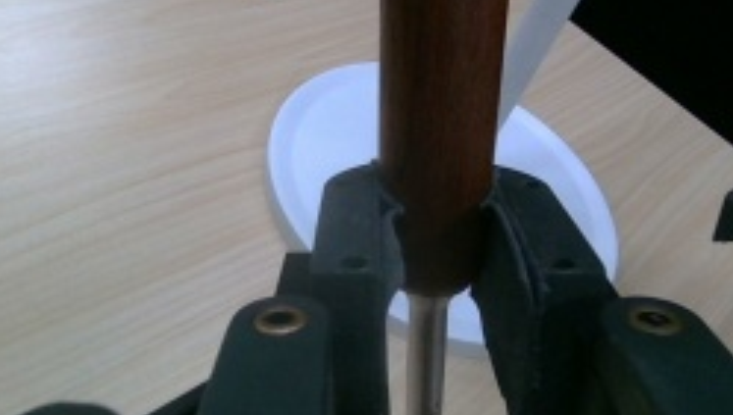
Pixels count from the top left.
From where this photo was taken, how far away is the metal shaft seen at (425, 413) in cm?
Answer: 11.6 centimetres
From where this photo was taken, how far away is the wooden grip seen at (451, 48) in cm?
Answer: 8.5 centimetres
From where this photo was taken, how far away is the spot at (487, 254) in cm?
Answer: 9.8 centimetres
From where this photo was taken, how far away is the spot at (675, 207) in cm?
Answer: 42.4 centimetres
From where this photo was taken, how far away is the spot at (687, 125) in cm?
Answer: 50.0 centimetres
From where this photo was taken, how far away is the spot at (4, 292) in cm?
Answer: 25.7 centimetres
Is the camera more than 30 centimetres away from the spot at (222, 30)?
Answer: yes
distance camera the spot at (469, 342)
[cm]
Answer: 29.5 centimetres
